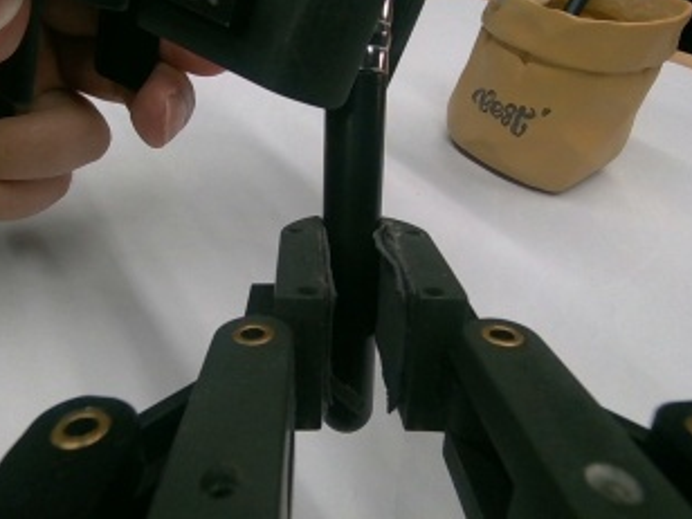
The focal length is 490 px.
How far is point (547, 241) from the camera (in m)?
0.203
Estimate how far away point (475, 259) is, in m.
0.193
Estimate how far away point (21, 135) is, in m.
0.140
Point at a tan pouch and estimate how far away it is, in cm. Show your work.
Location: (565, 86)
Edges: (474, 47), (640, 105)
Span in pixels = √((640 − 474)² + (105 − 47)²) = 176 px
True span ≈ 7.3 cm
Distance from the camera = focal length × true span ÷ span in pixels = 490 × 7.3 ÷ 176 = 20.3 cm
